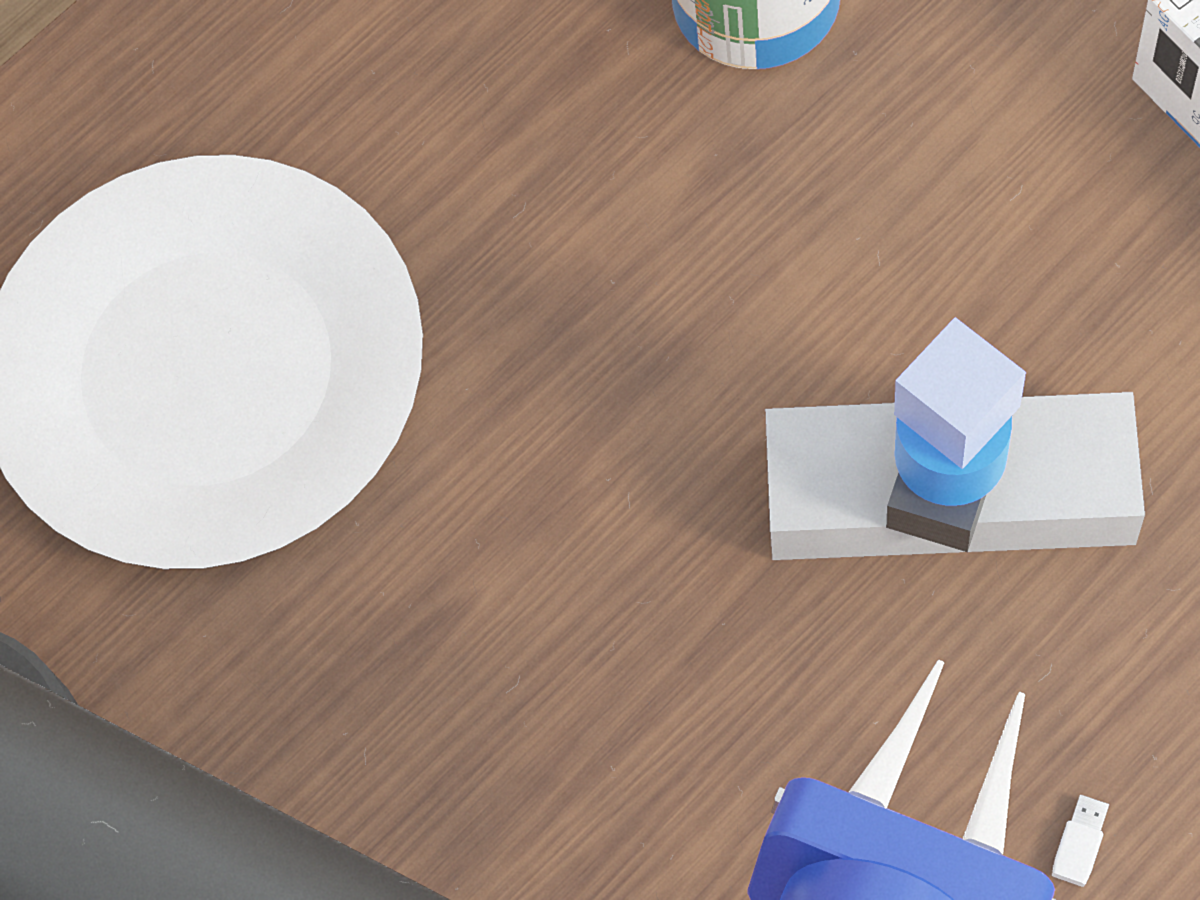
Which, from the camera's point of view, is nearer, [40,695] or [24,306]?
[40,695]

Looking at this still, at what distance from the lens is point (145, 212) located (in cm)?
122.4

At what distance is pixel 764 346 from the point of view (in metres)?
1.189

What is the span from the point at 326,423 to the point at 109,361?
4.12 inches

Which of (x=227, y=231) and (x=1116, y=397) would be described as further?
(x=227, y=231)

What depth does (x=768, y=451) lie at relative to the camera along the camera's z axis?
1133 millimetres

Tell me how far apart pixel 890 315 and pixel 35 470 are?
0.377 metres

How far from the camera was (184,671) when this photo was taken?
1.156 metres

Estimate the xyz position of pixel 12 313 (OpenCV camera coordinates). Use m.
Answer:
(-0.260, -0.060, 1.208)

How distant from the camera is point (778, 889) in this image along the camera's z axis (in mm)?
944

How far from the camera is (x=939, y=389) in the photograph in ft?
3.392

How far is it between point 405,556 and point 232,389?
0.111m

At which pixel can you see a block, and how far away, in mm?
(1030, 506), 1115 mm

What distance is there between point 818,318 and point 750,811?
222mm

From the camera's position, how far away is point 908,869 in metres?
0.915

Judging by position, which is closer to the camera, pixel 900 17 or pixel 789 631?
pixel 789 631

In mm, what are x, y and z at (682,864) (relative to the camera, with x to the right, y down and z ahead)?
(34, 168, 1109)

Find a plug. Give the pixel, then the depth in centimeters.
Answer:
(1080, 841), 109.2 centimeters

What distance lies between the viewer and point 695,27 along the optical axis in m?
1.220
